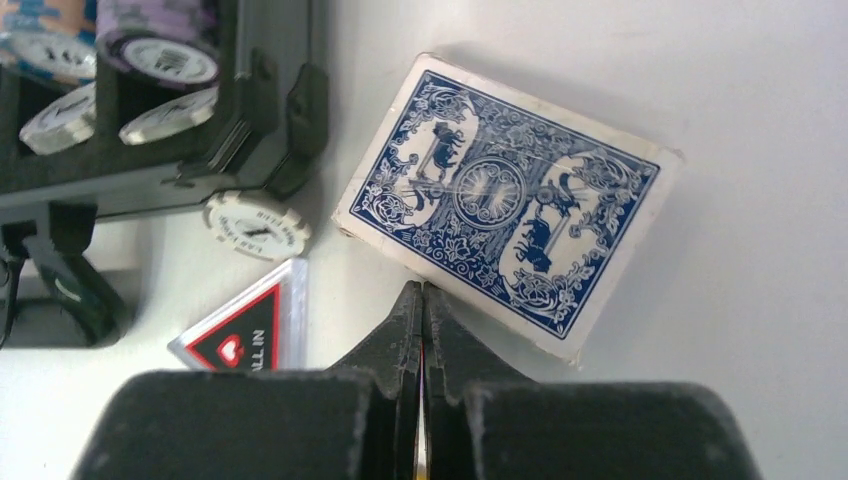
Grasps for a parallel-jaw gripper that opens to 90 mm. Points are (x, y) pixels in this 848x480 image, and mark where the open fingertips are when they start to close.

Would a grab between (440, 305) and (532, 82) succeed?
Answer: Yes

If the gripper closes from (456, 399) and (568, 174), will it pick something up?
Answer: No

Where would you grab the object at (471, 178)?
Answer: [[436, 309], [559, 84]]

